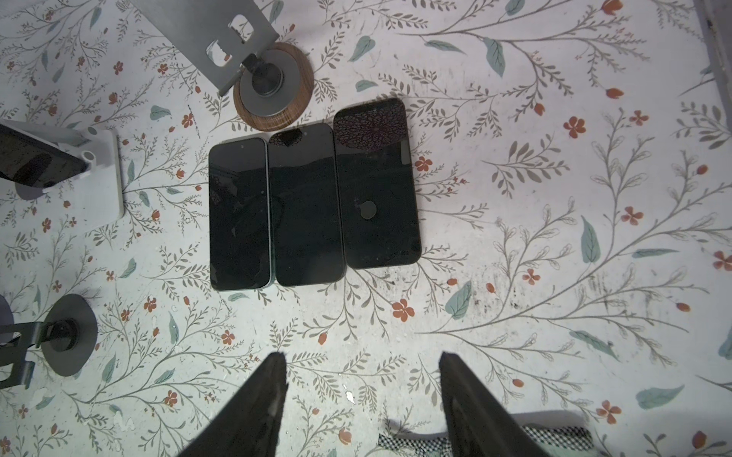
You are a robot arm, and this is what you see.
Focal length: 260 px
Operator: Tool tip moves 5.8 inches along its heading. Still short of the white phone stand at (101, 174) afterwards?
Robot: yes
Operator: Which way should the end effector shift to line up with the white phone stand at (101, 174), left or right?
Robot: left
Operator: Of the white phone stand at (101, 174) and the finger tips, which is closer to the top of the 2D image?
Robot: the white phone stand at (101, 174)
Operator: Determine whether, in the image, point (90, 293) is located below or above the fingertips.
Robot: above
